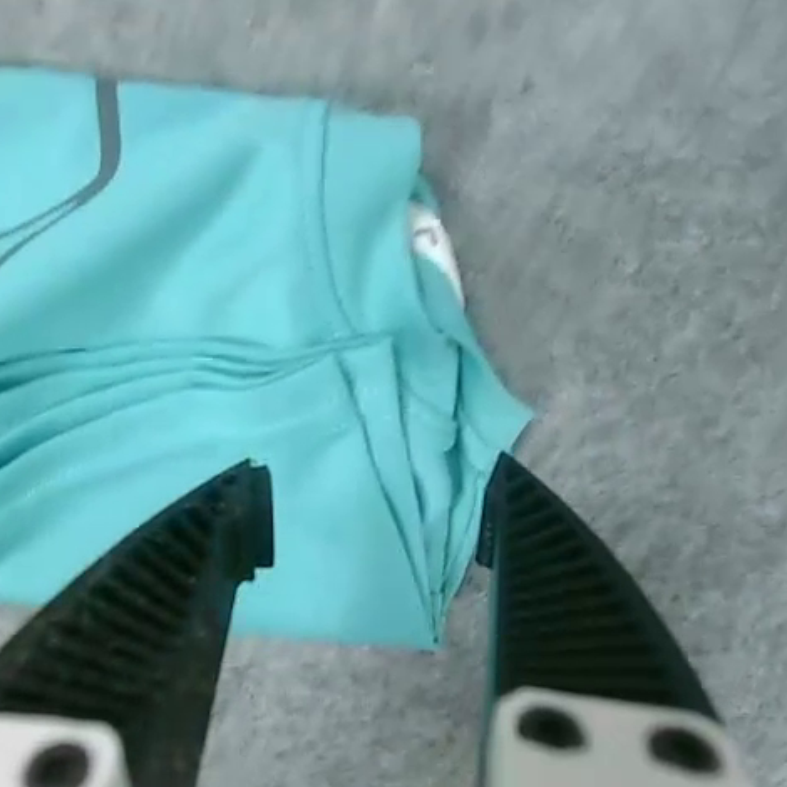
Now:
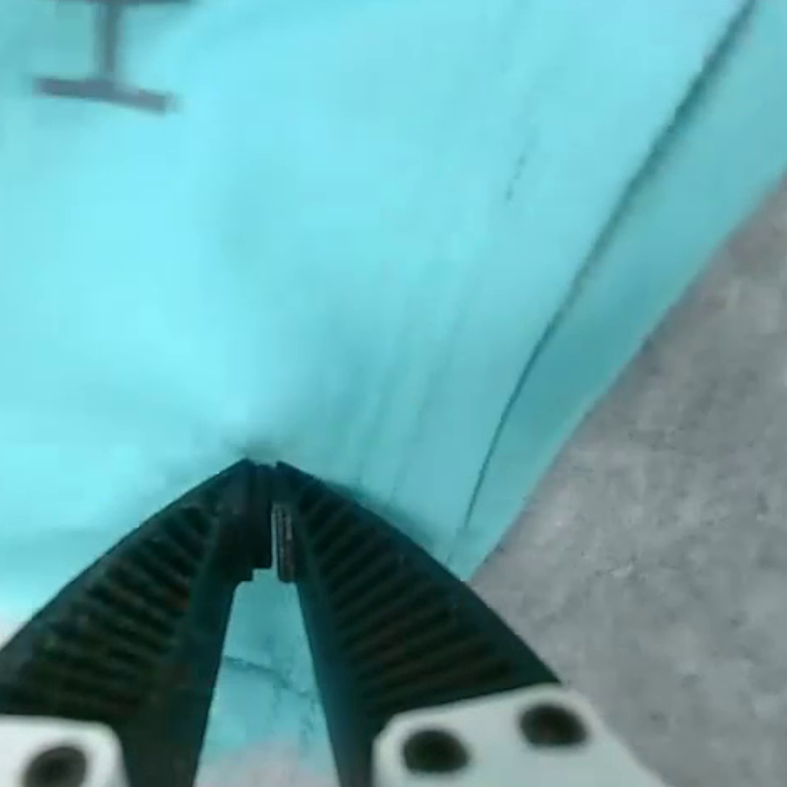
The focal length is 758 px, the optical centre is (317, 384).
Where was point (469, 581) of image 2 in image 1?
hidden
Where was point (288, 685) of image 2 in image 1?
hidden
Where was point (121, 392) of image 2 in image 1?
out of view
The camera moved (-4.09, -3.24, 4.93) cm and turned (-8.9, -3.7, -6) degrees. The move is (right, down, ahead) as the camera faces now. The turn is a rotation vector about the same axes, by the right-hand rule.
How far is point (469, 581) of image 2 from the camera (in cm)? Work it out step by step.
Same point in image 1: hidden, so can't triangulate
Estimated depth ≈ 16.0 cm
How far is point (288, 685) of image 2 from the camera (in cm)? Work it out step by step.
Same point in image 1: hidden, so can't triangulate
Estimated depth ≈ 16.5 cm
